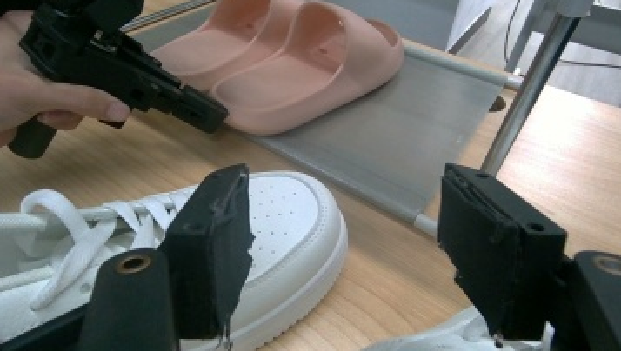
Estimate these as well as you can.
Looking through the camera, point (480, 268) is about 3.2 inches away.
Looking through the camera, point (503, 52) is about 74.7 inches away.
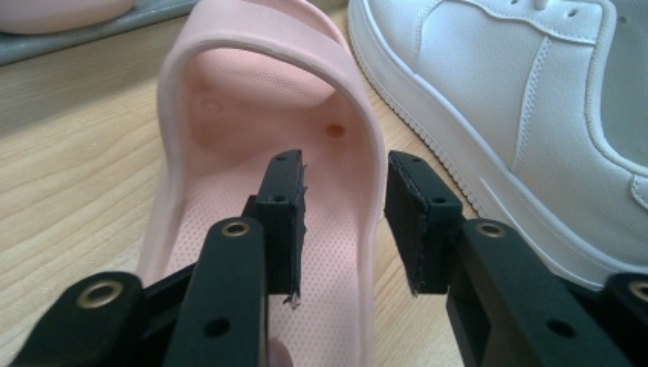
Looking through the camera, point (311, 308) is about 5.3 inches away.
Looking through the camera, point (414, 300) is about 6.4 inches away.
